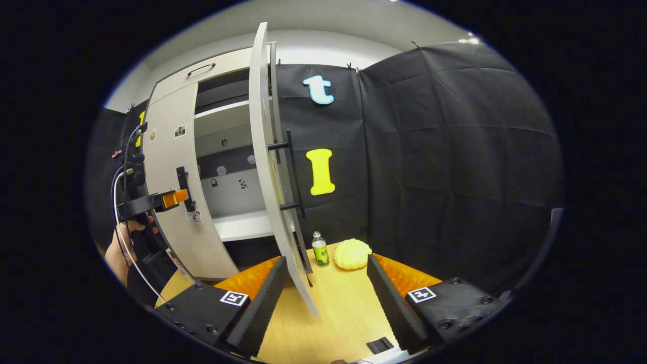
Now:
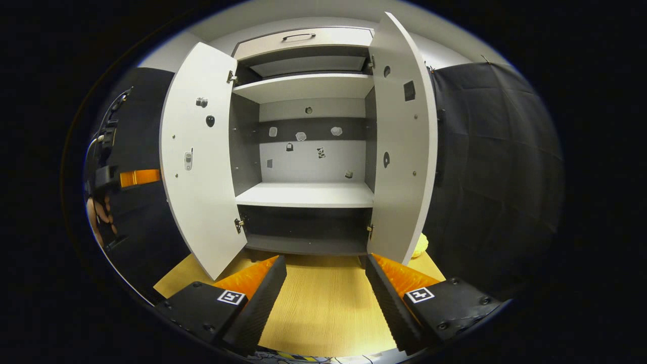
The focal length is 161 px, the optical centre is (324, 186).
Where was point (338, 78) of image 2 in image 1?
[234, 110]
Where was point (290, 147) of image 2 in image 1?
[214, 183]
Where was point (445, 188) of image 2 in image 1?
[385, 190]
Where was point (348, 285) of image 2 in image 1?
[296, 304]
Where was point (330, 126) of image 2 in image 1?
[246, 155]
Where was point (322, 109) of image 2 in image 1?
[236, 140]
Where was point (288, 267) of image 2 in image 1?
hidden
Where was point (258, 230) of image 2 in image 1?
hidden
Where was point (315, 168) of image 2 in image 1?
[241, 198]
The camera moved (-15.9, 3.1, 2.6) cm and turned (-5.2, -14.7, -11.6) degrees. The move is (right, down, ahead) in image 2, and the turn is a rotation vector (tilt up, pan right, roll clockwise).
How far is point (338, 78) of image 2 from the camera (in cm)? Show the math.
In image 1: (234, 110)
Lens distortion: too large to triangulate
Depth by eye ≈ 39.2 cm
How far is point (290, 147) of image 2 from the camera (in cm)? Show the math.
In image 1: (214, 183)
Lens distortion: too large to triangulate
Depth by eye ≈ 69.6 cm
